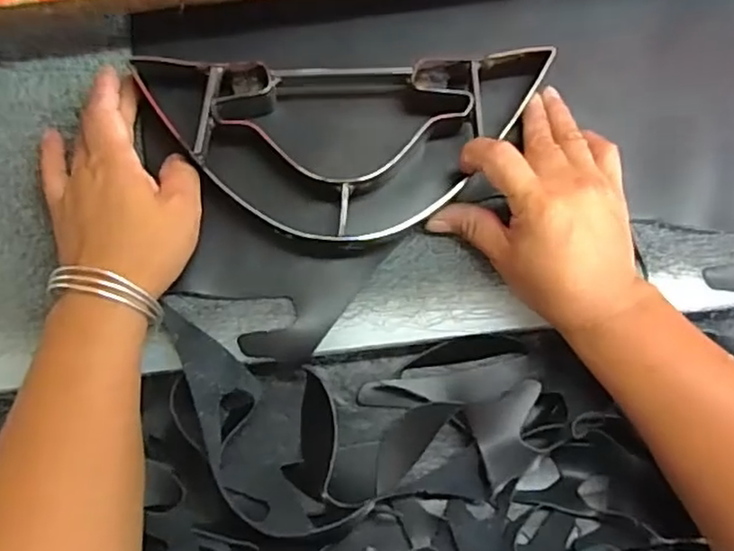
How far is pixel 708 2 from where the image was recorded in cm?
45.1

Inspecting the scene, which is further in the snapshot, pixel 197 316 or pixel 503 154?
pixel 197 316

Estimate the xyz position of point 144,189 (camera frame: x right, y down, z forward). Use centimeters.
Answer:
(-12.7, -4.9, 37.6)

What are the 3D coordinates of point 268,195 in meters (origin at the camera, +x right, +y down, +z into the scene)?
(-0.061, -0.050, 0.413)

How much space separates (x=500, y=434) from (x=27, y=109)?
37.7cm

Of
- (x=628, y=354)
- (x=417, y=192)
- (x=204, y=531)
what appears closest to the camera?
(x=628, y=354)

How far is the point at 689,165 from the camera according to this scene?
440 millimetres

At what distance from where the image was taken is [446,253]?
16.92 inches

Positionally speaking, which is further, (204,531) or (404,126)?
(404,126)

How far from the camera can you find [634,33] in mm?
453

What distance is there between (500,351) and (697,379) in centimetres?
13.1

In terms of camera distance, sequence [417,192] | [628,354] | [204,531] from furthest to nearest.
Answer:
[417,192] > [204,531] > [628,354]

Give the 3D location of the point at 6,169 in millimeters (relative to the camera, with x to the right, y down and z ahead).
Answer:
(-238, -70, 437)

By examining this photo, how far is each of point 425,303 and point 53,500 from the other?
0.23m

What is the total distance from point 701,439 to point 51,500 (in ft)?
1.07

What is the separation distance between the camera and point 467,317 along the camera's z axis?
41.9 cm

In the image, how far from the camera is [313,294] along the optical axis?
1.391ft

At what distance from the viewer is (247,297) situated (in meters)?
0.42

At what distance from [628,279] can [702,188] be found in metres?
0.11

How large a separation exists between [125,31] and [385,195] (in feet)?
0.69

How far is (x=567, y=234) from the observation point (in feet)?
1.20

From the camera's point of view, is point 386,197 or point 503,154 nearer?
point 503,154

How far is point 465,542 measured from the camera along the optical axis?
0.40 m
